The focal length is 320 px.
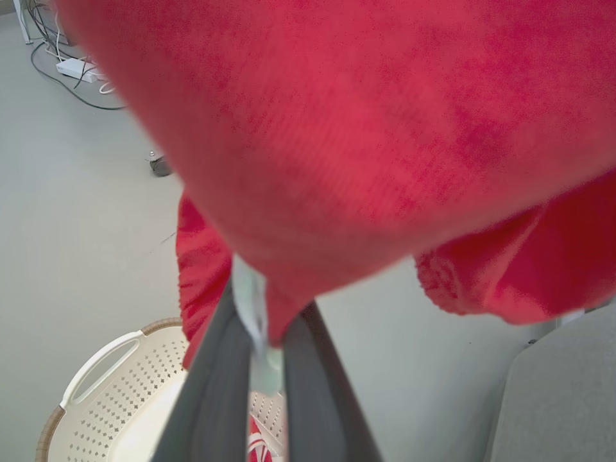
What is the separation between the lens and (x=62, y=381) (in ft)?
1.506

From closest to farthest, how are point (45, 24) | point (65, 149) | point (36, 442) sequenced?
point (36, 442), point (65, 149), point (45, 24)

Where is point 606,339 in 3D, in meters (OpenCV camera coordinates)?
(0.293, 0.107, 0.327)

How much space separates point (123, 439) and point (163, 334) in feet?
0.568

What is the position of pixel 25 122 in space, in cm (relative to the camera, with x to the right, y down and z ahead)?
(-93.4, -36.1, 91.0)

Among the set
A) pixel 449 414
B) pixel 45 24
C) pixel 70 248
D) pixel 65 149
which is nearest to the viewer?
pixel 449 414

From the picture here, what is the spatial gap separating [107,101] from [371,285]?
109.1cm

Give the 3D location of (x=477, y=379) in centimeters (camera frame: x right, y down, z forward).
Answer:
(29.5, 26.1, 58.0)

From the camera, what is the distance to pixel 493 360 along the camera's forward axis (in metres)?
0.609

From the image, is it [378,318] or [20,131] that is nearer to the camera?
[378,318]

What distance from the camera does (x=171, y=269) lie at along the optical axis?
24.57 inches

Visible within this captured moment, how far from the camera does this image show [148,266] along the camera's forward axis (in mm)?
627

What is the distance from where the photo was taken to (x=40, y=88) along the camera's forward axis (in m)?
1.067

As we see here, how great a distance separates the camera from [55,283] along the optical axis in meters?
0.567

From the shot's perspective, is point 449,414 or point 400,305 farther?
point 400,305

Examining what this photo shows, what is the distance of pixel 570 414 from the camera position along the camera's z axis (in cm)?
30.1

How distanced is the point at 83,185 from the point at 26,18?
136.3 cm

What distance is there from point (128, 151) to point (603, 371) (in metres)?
1.050

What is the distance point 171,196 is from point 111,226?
0.518 ft

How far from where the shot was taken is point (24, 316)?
51.3 centimetres

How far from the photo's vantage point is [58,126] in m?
0.916

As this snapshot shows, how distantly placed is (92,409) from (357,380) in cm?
40.0

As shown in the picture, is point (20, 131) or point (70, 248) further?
point (20, 131)
